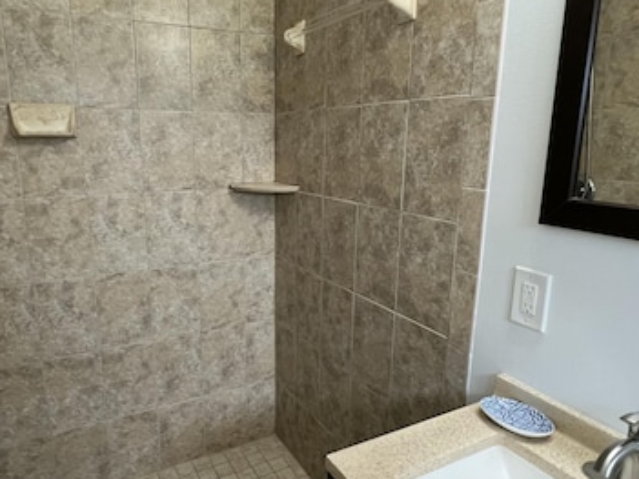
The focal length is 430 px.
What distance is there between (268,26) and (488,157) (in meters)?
1.25

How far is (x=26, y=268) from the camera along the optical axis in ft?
5.01

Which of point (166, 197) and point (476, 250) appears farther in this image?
point (166, 197)

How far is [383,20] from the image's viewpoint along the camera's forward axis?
130 centimetres

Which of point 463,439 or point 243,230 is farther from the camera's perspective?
point 243,230

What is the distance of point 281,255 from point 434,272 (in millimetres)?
925

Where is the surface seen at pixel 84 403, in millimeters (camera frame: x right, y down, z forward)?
(-1007, 696, 1728)

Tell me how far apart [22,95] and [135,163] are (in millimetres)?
440

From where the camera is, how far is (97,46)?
4.98ft

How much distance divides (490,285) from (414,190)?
33 cm

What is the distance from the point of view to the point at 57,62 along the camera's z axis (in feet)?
4.78

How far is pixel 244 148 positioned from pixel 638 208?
4.72 ft

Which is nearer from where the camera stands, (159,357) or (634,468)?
(634,468)

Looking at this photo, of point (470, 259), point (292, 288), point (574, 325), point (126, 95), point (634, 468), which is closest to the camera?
point (634, 468)

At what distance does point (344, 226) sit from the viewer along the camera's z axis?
5.08 ft

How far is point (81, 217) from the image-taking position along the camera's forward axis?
5.24 ft

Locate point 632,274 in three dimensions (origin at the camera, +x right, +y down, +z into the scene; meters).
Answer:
(0.55, 0.06, 0.84)

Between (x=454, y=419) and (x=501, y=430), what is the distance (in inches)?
3.7

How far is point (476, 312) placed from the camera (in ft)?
3.70

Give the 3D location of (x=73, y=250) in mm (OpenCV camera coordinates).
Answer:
(-977, 44, 1603)

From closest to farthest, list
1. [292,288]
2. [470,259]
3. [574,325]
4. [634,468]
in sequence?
1. [634,468]
2. [574,325]
3. [470,259]
4. [292,288]

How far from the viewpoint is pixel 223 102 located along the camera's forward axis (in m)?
1.81

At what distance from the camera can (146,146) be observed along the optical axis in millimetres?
1673
